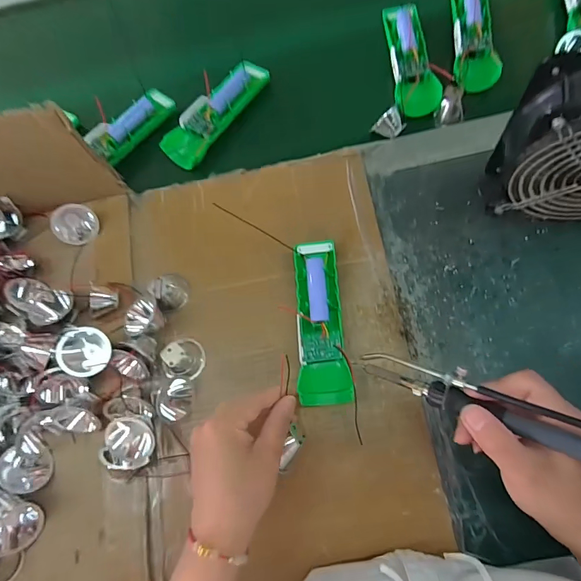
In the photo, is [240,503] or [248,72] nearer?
[240,503]

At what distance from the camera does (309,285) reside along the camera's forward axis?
1.217ft

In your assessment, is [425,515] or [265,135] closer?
[425,515]

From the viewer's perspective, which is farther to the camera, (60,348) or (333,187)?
(333,187)

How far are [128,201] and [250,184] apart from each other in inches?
5.50

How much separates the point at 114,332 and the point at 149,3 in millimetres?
613

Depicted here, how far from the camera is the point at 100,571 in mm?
330

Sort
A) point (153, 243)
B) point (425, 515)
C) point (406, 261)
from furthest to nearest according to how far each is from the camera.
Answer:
point (153, 243)
point (406, 261)
point (425, 515)

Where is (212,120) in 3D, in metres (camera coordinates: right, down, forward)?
(-0.087, -0.193, 0.454)

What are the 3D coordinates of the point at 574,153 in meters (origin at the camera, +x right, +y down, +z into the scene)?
(0.216, -0.104, 0.283)

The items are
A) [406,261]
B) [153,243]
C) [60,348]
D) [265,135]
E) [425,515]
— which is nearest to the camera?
[425,515]

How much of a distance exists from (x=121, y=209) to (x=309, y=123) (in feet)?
1.817

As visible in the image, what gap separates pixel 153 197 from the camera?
0.453 meters

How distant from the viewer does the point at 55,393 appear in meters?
0.361

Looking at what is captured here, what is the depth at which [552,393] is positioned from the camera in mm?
237

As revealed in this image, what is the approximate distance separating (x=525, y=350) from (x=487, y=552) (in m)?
0.177

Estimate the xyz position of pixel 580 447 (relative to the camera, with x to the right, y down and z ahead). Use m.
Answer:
(0.178, 0.096, 0.220)

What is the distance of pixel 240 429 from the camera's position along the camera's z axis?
27.6 cm

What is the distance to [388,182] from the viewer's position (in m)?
0.417

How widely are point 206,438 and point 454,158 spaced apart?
0.369 m

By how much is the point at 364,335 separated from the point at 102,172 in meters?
0.320

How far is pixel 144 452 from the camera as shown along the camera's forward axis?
34.4cm

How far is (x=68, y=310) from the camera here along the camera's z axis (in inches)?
15.77
